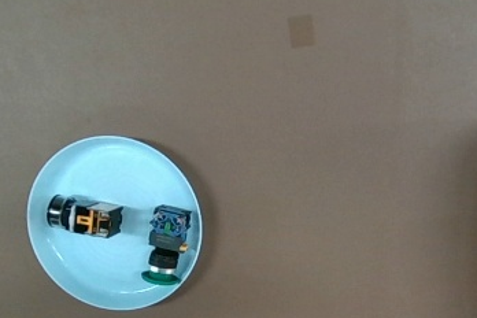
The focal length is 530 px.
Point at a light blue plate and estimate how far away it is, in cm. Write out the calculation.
Location: (118, 170)
Edges: (28, 222), (200, 222)
Span in the image = 200 - 28 = 172 px
Real span ~ 18.2 cm
Depth = focal length * real span / span in the image = 530 * 18.2 / 172 = 56.1 cm
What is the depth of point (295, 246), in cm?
56.1
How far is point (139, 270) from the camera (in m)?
0.57
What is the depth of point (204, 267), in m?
0.57
